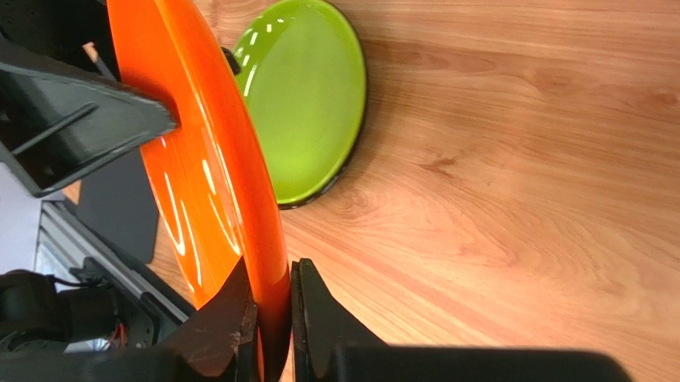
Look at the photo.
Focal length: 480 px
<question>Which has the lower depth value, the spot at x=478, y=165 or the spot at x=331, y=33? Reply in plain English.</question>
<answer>In the comparison between the spot at x=478, y=165 and the spot at x=331, y=33, the closer to the camera is the spot at x=478, y=165.</answer>
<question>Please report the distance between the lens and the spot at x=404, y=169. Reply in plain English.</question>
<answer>From the lens, the spot at x=404, y=169 is about 12.5 in away.</answer>
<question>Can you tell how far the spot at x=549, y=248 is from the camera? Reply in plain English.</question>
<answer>Along the camera's viewing axis, the spot at x=549, y=248 is 10.3 in out.</answer>
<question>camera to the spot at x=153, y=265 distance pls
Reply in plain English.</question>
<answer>The spot at x=153, y=265 sits 20.3 in from the camera.</answer>
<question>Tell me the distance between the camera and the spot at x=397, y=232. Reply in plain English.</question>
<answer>The spot at x=397, y=232 has a depth from the camera of 12.6 in.</answer>
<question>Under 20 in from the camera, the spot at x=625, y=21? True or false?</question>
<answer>True</answer>
